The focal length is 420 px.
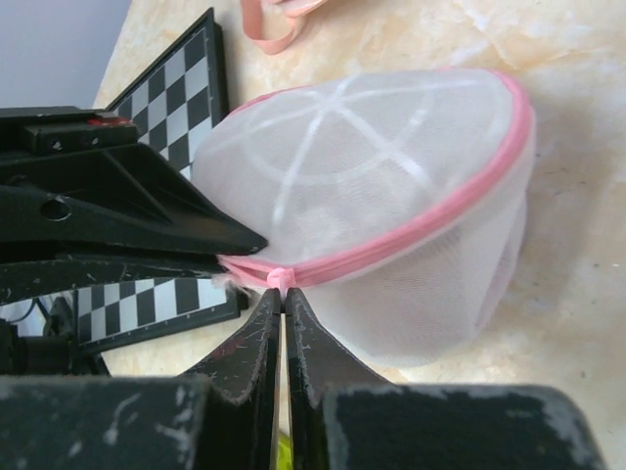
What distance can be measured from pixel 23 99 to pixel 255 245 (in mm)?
645

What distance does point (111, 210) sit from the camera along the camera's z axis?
0.549 ft

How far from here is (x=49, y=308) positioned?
0.590 m

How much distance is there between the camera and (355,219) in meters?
0.164

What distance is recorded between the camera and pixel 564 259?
223mm

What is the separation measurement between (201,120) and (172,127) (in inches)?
2.03

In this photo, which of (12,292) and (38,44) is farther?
(38,44)

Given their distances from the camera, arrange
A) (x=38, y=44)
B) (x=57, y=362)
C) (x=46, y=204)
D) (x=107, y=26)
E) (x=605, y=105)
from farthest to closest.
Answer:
(x=107, y=26), (x=38, y=44), (x=57, y=362), (x=605, y=105), (x=46, y=204)

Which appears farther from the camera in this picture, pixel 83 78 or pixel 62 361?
pixel 83 78

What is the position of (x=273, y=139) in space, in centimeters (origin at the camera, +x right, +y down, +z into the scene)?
(-1.9, -4.6, 20.3)

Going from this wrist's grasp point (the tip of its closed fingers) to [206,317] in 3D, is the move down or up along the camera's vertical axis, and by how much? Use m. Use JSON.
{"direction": "down", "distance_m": 0.050}

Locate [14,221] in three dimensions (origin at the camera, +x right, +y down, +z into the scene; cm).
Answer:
(-10.0, -0.4, 13.7)

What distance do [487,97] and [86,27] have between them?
26.13 inches

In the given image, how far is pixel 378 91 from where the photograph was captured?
201 millimetres

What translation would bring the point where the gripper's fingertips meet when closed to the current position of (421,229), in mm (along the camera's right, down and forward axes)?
(49, -23, 6)

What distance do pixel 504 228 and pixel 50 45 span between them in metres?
0.696

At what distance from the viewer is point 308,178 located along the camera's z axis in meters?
0.183

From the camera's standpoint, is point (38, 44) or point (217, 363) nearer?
point (217, 363)

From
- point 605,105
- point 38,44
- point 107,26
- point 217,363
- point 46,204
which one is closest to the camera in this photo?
point 217,363

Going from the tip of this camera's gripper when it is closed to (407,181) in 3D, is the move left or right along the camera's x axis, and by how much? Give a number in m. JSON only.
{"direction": "right", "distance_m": 0.046}

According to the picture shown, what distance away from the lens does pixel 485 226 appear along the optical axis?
0.169m

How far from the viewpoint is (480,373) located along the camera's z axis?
240 millimetres

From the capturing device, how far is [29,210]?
0.453 ft

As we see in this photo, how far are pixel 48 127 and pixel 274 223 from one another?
0.097m

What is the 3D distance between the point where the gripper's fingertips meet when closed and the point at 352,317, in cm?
4.0

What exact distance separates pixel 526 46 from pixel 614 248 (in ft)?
0.410

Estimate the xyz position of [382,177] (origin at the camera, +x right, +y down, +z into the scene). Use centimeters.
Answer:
(2.8, -2.3, 17.0)
